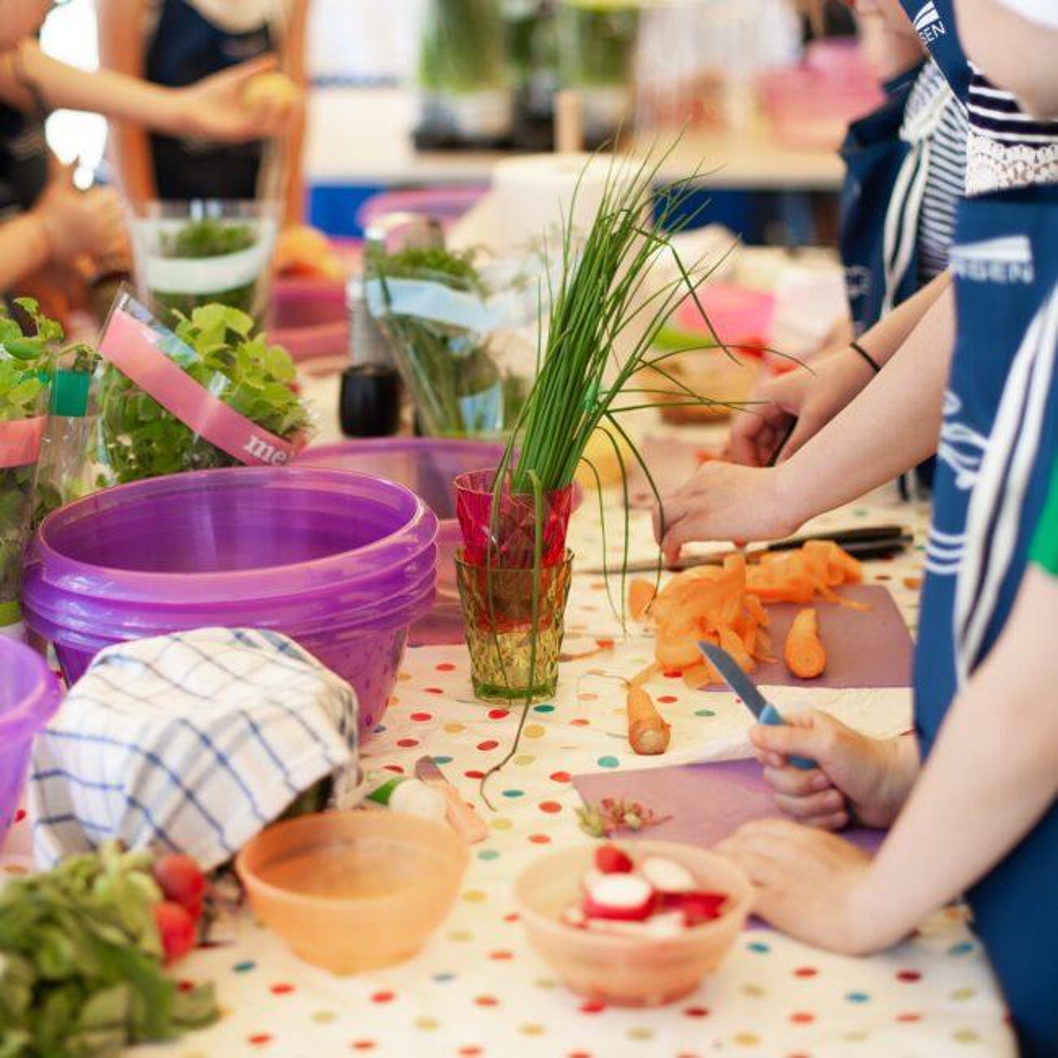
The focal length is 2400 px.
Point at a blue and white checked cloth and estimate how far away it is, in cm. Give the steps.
Pixel: (189, 743)
Endpoints: (30, 795), (352, 690)
Size in the image = sqrt((352 - 30)^2 + (795 - 690)^2) = 339 px
True size: about 19.3 cm
Distance = focal length * true size / size in the image = 2400 * 19.3 / 339 = 136.6 cm
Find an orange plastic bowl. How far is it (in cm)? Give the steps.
Pixel: (625, 953)
Endpoints: (523, 922), (739, 931)
Size in the image = sqrt((739 - 523)^2 + (931 - 922)^2) = 216 px
True size: about 11.6 cm
Distance = focal length * true size / size in the image = 2400 * 11.6 / 216 = 128.9 cm
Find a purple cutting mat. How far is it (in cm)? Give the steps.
Pixel: (697, 800)
Endpoints: (573, 783), (883, 832)
Size in the image = sqrt((883 - 573)^2 + (832 - 783)^2) = 314 px
True size: about 19.7 cm
Distance = focal length * true size / size in the image = 2400 * 19.7 / 314 = 150.6 cm
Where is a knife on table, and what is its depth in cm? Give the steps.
Pixel: (842, 536)
Endpoints: (585, 572), (910, 533)
Size in the image = sqrt((910 - 585)^2 + (572 - 533)^2) = 327 px
True size: about 26.8 cm
Distance = focal length * true size / size in the image = 2400 * 26.8 / 327 = 196.7 cm
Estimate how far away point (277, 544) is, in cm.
168.5
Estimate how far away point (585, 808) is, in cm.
148.9
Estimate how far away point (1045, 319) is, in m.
1.308
